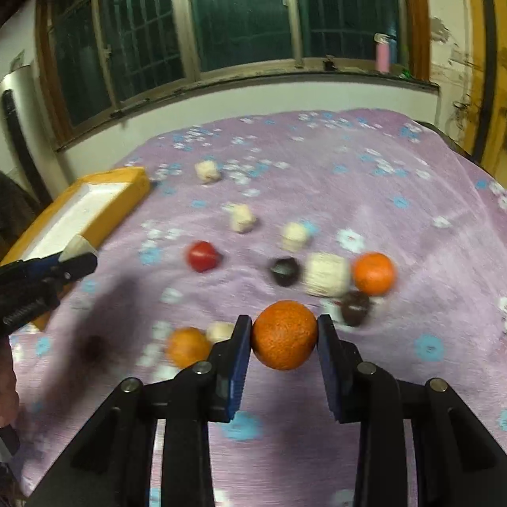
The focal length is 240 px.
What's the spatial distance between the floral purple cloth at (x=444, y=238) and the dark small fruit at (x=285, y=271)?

159 mm.

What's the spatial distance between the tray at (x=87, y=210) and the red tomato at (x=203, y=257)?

343 mm.

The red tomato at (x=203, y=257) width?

31 mm.

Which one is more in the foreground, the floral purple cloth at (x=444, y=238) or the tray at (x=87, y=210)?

The floral purple cloth.

